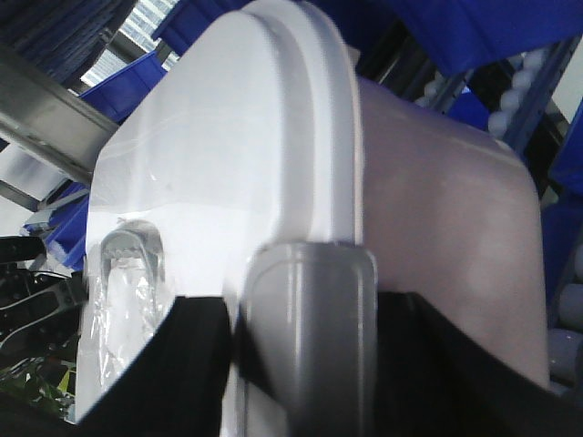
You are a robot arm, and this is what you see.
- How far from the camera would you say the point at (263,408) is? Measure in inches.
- I'd say 3.9 in.
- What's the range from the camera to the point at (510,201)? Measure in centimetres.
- The point at (510,201) sits about 17.4 cm away.
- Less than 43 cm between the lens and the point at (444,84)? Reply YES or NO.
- NO
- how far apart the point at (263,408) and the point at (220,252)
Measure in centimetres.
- Approximately 5.0 cm.
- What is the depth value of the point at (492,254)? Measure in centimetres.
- The point at (492,254) sits about 16.6 cm away.
